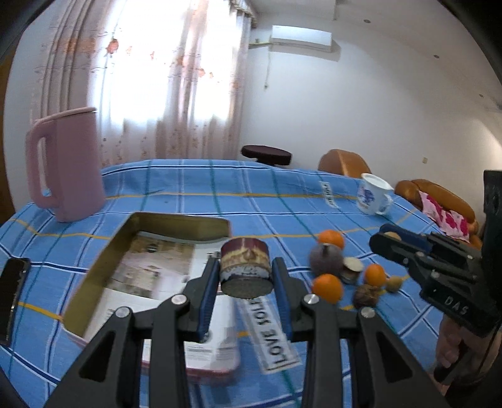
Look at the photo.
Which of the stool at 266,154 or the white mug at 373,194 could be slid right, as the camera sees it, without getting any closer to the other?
the white mug

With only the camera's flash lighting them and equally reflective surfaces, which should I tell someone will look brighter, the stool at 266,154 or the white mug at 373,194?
the white mug

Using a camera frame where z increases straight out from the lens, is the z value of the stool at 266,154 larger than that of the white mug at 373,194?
yes

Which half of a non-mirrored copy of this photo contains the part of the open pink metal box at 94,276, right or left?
left

